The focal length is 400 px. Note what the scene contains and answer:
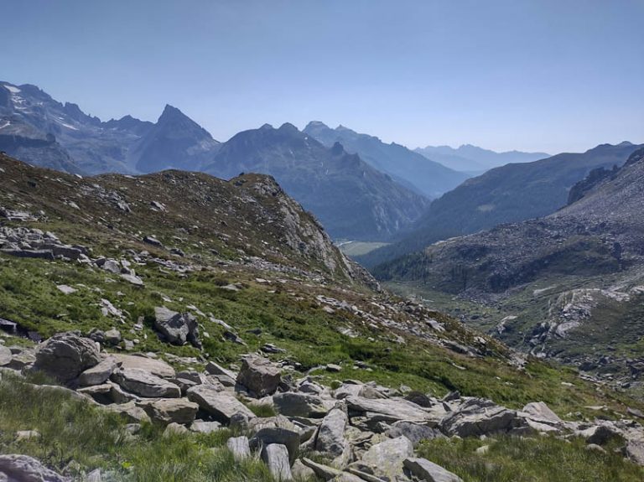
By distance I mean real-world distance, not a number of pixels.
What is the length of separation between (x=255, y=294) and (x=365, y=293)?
113 feet

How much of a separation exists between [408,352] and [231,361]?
49.0ft

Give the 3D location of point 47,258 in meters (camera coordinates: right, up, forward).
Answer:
(-17.87, -1.15, 25.94)

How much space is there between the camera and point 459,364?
105 feet

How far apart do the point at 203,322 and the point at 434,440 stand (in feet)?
51.1

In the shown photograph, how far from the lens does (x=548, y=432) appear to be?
1445 centimetres

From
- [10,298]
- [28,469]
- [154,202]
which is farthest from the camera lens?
[154,202]

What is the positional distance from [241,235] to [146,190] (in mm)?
21095

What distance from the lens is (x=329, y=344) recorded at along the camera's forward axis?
27.8 meters

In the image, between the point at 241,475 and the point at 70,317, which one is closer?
the point at 241,475

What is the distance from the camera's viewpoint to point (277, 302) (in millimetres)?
33906

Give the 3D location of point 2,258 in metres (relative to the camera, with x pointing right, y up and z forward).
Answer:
(-17.94, -0.99, 22.36)

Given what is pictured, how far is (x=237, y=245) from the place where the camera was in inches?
2672

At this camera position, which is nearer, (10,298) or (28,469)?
(28,469)

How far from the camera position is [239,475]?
7137 millimetres

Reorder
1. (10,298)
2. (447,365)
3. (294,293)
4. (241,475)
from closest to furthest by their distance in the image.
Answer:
(241,475), (10,298), (447,365), (294,293)

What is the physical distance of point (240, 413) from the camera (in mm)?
11016

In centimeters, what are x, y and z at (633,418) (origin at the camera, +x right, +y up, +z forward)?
(2156, -1230, 2759)

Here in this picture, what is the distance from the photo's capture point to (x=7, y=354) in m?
11.7

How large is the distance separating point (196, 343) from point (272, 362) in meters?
4.18

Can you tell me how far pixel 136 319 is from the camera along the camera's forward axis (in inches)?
798

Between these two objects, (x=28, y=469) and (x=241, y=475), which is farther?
(x=241, y=475)

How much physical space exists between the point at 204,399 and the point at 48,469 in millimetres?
5552
